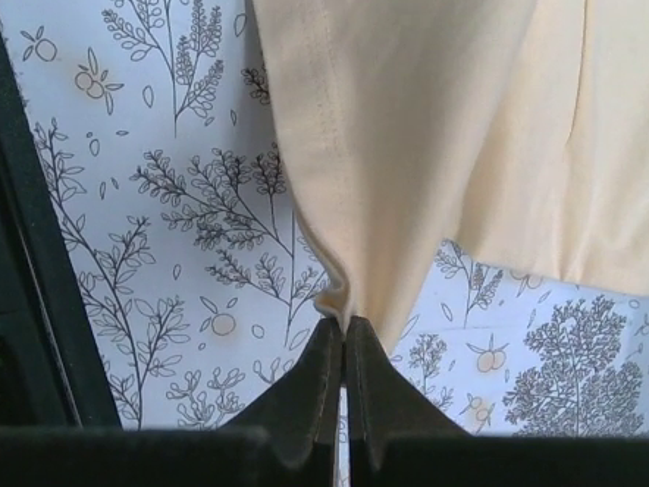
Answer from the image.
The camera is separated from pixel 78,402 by 21.7 centimeters.
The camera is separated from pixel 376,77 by 18.8 centimeters.
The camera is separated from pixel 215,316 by 21.8 centimeters.
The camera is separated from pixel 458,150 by 17.7 centimeters.
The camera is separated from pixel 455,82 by 17.7 centimeters.
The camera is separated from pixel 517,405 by 27.9 centimeters.
